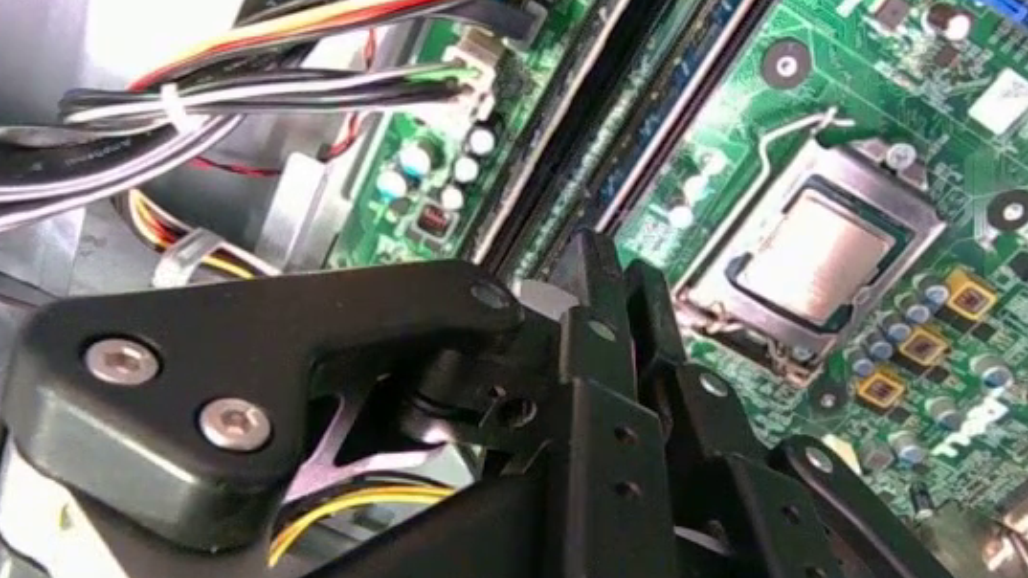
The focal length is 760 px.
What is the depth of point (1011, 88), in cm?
18.4
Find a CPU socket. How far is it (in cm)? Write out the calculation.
Position in the image: (803, 266)
Endpoints: (728, 343), (885, 168)
Apparent size = √((885 − 728)² + (343 − 168)²) = 235 px
Real size ≈ 6.5 cm
Depth = focal length × real size / apparent size = 760 × 6.5 / 235 = 21.0 cm
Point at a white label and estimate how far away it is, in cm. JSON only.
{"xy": [1005, 102], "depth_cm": 18.6}
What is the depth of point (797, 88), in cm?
18.8
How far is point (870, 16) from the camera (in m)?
0.18
